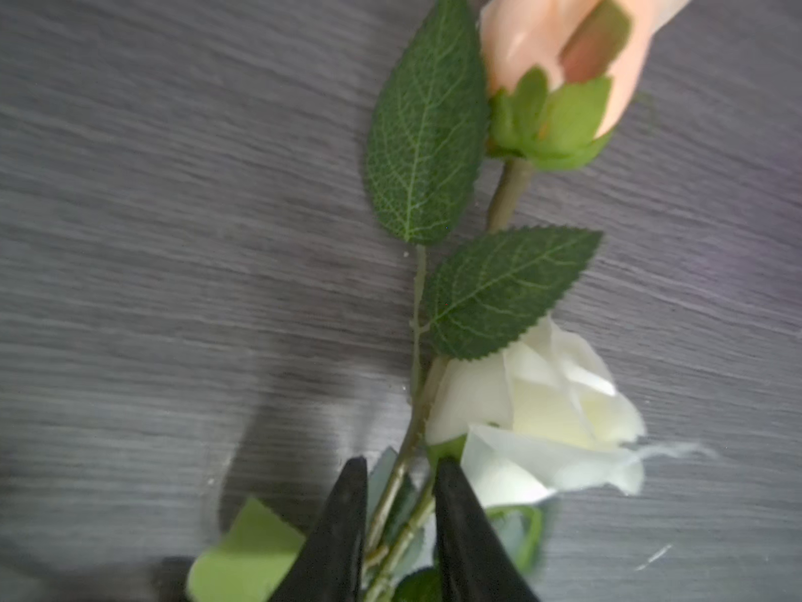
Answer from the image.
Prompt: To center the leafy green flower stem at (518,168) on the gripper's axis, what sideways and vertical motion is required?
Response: 3.4 centimeters right / 7.4 centimeters up

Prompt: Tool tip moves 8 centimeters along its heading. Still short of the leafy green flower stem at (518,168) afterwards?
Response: no

